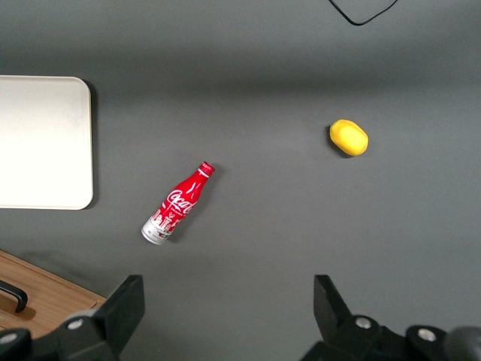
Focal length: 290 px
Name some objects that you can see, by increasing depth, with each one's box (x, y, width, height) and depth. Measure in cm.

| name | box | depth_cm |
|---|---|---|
| wooden drawer box | [0, 251, 105, 87] | 55.9 |
| yellow lemon | [330, 120, 38, 36] | 56.1 |
| red coca-cola bottle | [141, 162, 74, 82] | 56.6 |
| white rectangular tray | [0, 75, 93, 134] | 58.9 |

